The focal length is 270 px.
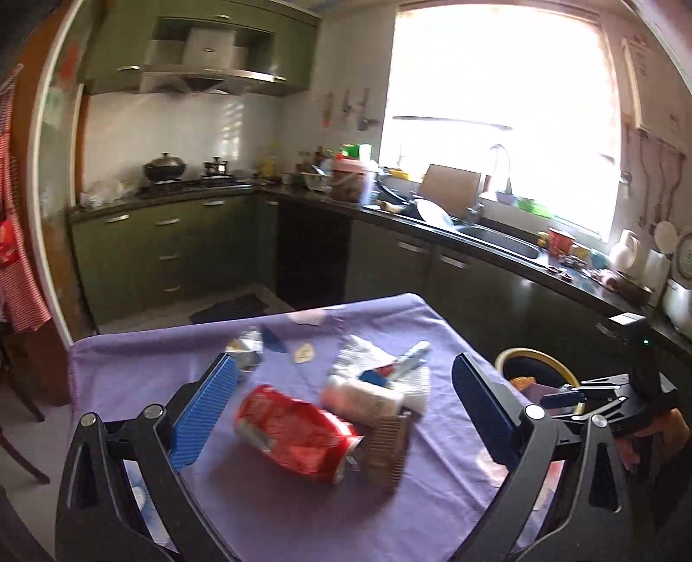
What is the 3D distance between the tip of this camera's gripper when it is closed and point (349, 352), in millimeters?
261

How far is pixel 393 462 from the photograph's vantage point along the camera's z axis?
7.19 inches

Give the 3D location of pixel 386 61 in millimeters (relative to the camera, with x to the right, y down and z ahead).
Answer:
(277, -1492, 1298)

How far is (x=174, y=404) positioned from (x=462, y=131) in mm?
1651

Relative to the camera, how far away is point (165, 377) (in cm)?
27.7

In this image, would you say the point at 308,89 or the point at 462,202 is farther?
the point at 308,89

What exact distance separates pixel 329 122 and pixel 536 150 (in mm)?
1465

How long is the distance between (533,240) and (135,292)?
2227 mm

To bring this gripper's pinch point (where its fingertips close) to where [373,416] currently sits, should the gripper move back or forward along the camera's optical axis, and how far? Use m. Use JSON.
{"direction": "forward", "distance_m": 0.117}

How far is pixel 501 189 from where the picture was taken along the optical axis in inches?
44.32

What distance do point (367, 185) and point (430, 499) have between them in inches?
48.37

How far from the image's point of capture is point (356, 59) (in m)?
1.432

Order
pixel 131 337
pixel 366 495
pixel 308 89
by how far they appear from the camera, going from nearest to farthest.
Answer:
pixel 366 495, pixel 131 337, pixel 308 89

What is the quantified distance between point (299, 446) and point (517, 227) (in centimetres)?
134.2

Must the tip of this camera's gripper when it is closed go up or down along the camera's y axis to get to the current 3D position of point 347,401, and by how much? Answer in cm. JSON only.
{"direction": "down", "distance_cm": 8.7}

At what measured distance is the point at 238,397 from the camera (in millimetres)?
281

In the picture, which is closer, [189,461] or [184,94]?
[189,461]

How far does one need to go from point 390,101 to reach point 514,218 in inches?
41.77

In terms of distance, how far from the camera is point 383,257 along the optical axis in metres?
1.072

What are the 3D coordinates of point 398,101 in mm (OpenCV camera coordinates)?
(355, -1190, 1410)

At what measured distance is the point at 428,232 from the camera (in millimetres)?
896

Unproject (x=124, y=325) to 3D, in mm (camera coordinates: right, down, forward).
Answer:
(-1418, 268, 1262)

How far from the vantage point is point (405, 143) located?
4.948 ft

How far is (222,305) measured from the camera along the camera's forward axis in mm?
1724

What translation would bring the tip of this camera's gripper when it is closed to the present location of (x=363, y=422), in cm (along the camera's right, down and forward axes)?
(2.0, 10.9, 11.9)

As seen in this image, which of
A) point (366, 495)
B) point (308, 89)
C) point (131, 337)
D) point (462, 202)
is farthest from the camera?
point (308, 89)
